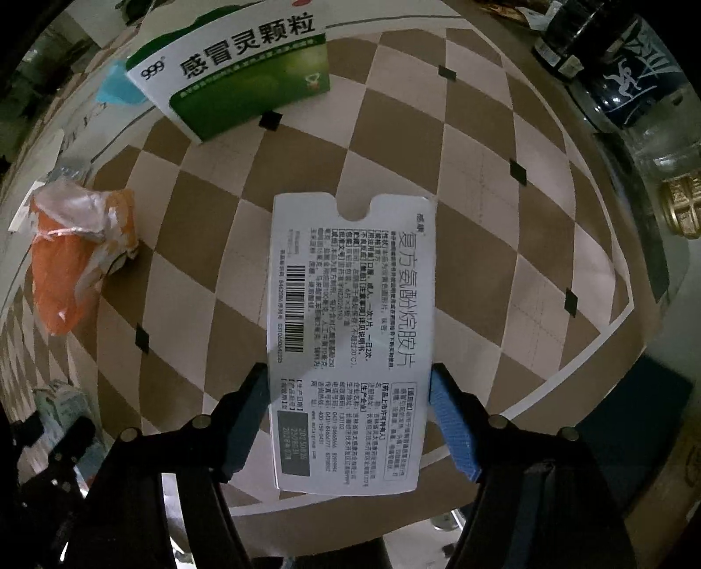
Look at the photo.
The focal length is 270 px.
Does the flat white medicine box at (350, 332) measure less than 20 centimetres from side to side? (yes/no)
Yes.

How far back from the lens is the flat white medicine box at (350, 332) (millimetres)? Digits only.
120

